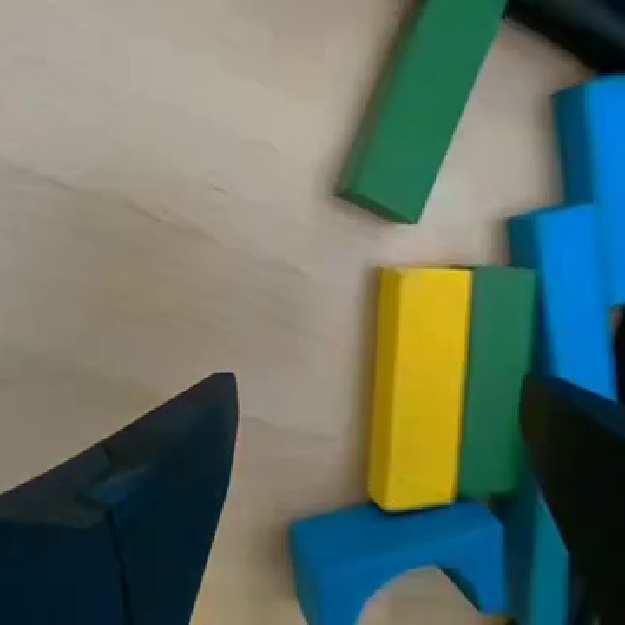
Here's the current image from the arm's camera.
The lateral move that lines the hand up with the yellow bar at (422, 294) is 20 mm right.
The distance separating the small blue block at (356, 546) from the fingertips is 84 mm.
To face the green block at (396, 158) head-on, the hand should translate 11 mm right and 38 mm up.
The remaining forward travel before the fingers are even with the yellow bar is 67 mm.
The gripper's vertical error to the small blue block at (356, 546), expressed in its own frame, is 73 mm down.
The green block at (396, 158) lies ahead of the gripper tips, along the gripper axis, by 76 mm.
